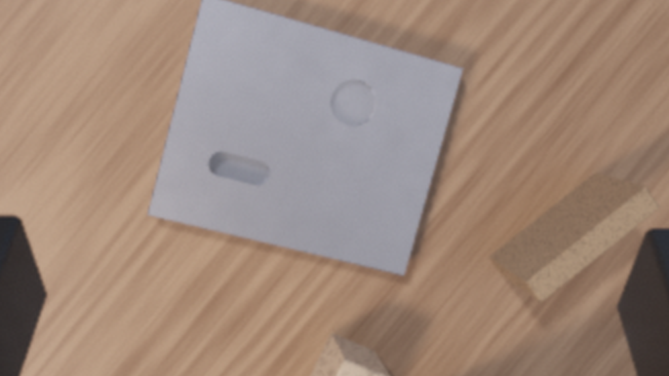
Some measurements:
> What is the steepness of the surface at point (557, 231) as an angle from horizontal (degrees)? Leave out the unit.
90
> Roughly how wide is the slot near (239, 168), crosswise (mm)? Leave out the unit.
11
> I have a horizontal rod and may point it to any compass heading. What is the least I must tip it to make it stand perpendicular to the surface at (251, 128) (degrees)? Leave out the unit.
90
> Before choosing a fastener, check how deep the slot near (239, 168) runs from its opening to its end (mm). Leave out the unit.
9
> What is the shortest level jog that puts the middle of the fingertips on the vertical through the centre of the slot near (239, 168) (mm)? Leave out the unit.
12
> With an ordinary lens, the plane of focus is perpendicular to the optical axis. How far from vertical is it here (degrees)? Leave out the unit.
77
